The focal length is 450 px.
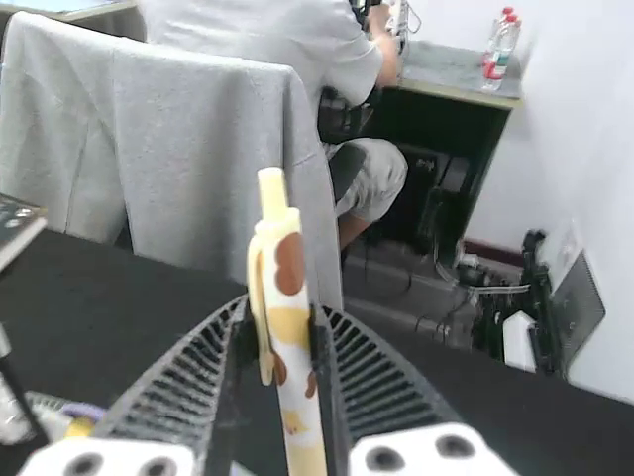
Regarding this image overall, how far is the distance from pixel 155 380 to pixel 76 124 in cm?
73.9

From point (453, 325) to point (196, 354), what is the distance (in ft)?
4.772

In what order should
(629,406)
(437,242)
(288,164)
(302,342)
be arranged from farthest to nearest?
1. (437,242)
2. (288,164)
3. (629,406)
4. (302,342)

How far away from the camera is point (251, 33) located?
77.8cm

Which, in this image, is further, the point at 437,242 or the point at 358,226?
the point at 437,242

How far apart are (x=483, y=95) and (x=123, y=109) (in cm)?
105.5

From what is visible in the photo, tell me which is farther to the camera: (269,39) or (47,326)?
(269,39)

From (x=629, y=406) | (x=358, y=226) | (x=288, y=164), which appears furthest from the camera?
(x=358, y=226)

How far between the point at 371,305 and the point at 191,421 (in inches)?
56.70

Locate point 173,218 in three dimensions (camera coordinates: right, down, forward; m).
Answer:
(-0.216, -0.021, 0.708)

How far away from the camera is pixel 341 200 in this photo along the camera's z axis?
106.5cm

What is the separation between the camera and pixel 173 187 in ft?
2.263

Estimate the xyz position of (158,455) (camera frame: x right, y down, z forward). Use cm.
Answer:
(-2.5, 3.7, 7.4)

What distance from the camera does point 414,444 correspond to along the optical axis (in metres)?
0.076

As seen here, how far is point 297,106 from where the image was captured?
0.634 metres

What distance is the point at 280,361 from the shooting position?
0.127 m

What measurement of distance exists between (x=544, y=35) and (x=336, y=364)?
162.6 centimetres

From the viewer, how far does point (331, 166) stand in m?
1.021

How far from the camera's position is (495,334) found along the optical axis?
1247 mm

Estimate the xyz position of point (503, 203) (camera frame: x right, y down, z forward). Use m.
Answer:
(0.699, -0.103, 1.639)

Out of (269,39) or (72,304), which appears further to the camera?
(269,39)

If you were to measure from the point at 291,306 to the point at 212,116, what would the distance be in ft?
1.841

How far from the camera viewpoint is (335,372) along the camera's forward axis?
9.9 centimetres
